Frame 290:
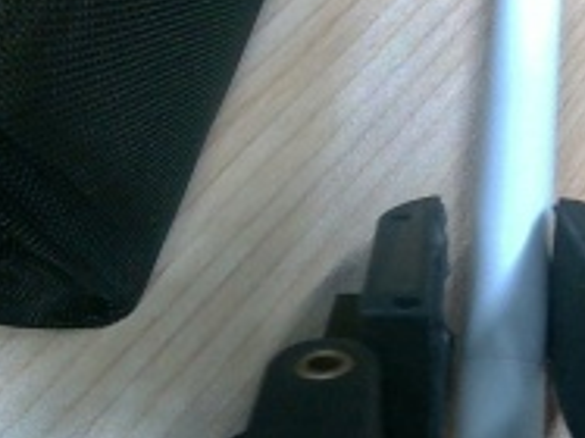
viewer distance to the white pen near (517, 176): 95 mm
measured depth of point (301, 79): 131 mm
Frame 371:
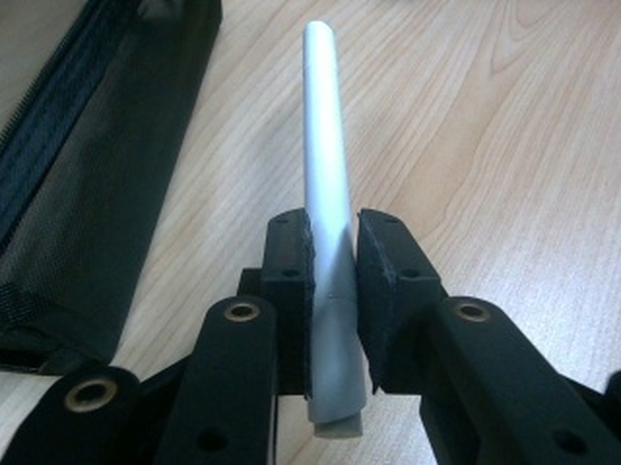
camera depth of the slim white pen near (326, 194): 119 mm
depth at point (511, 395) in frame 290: 85 mm
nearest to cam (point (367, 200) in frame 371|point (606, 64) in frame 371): point (367, 200) in frame 371
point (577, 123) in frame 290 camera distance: 118 mm
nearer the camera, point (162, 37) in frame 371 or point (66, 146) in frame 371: point (66, 146) in frame 371
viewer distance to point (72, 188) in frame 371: 117 mm
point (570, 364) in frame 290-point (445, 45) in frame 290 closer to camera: point (570, 364) in frame 290
